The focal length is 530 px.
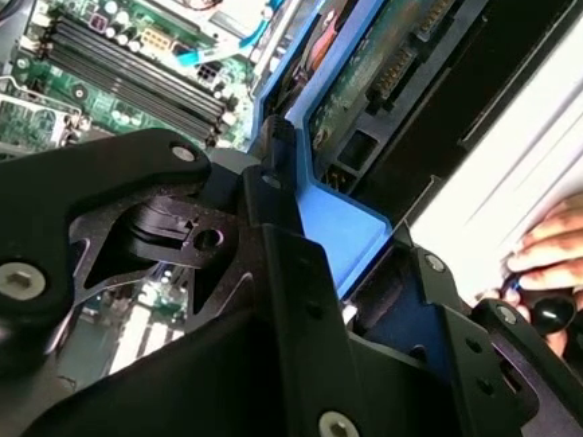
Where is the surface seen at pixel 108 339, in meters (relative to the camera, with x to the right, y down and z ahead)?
(-0.153, 0.101, 0.443)

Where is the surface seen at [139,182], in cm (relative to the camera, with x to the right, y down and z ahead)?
(-2.7, -0.7, 9.5)

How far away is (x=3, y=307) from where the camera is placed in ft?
0.207

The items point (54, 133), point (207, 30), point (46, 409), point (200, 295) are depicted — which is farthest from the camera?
point (54, 133)

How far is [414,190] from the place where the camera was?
0.478 feet

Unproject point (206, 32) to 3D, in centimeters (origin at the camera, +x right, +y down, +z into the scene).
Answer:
(-6.1, -13.2, 37.6)

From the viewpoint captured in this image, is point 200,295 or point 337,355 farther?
point 200,295

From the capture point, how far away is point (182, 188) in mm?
104

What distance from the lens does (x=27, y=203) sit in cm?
7.8

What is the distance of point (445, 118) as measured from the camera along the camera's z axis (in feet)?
0.451

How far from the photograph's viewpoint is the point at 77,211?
82 millimetres

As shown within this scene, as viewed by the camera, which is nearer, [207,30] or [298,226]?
[298,226]

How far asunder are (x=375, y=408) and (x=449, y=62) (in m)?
0.089

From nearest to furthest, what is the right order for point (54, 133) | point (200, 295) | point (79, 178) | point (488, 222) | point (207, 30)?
point (79, 178) → point (200, 295) → point (207, 30) → point (54, 133) → point (488, 222)

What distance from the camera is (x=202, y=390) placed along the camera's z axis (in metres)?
0.071

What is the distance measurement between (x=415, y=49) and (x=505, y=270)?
0.407 meters

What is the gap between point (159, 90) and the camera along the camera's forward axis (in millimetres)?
386

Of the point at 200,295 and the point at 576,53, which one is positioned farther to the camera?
the point at 576,53

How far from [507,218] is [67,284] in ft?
1.491

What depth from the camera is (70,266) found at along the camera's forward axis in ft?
0.240

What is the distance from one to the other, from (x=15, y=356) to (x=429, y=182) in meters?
0.110

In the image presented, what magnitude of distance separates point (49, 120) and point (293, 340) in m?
0.387

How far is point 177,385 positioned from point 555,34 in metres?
0.116
